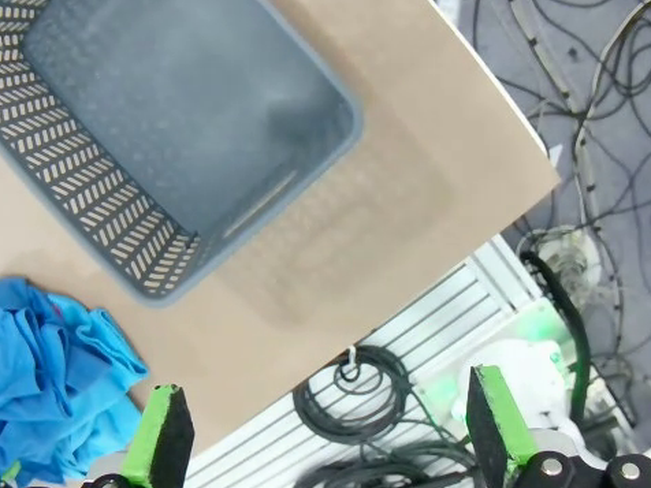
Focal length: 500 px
**Question:** Check if the spot at column 115, row 110 is closer to camera than the spot at column 430, row 410. (yes/no)
**Answer:** yes

**Question:** How far away from the viewer does the spot at column 85, row 390 sit?
**Answer:** about 482mm

**Question:** Need depth of the spot at column 82, row 449 from the camera.
**Answer:** about 571mm

**Question:** How far are the spot at column 40, row 447 and the spot at column 359, row 131 from each other?
**Answer:** about 512mm

